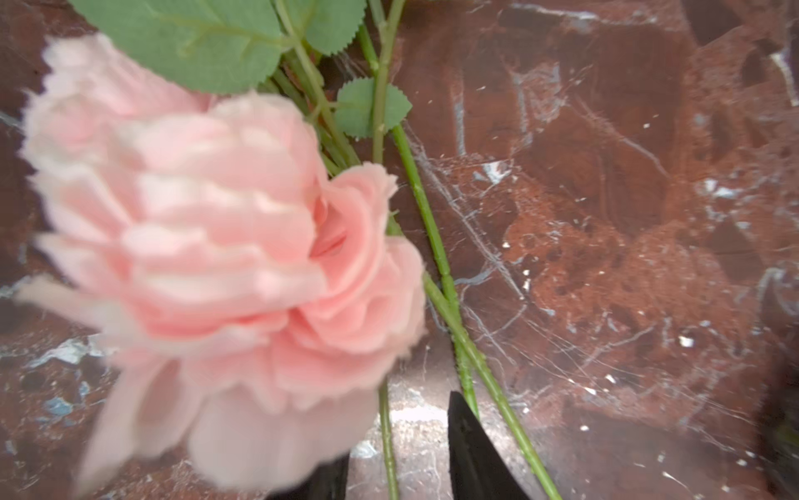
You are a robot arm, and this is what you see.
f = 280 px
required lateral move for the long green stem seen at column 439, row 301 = Right.
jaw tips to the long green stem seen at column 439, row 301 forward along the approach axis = 3.6 cm.
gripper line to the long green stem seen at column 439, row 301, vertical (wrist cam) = 1.6 cm up.
